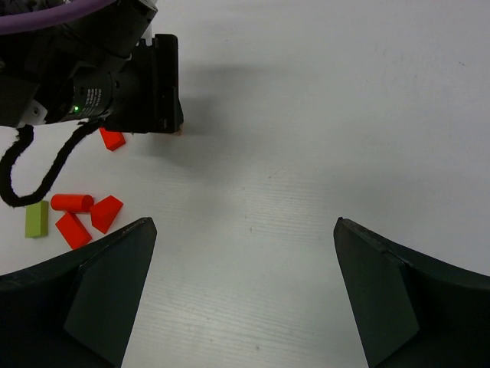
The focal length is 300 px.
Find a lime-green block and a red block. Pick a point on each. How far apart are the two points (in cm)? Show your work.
Lime-green block: pixel (36, 212), depth ≈ 41.8 cm
Red block: pixel (72, 229), depth ≈ 40.1 cm
Gap in the image plane ≈ 6.4 cm
Depth gap = 41.8 - 40.1 = 1.7 cm
Distance = √(gap in the image plane² + depth gap²) = √(6.4² + 1.7²) = 6.6 cm
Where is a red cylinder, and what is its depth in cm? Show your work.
Pixel: (62, 202)
Opposite edges: (50, 202), (93, 204)
Size in the image = √((93 - 50)² + (204 - 202)²) = 43 px
True size ≈ 5.6 cm
Depth = focal length × true size / size in the image = 300 × 5.6 / 43 = 39.1 cm
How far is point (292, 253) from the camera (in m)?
0.346
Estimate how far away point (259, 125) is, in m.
0.389
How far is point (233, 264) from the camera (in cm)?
35.7
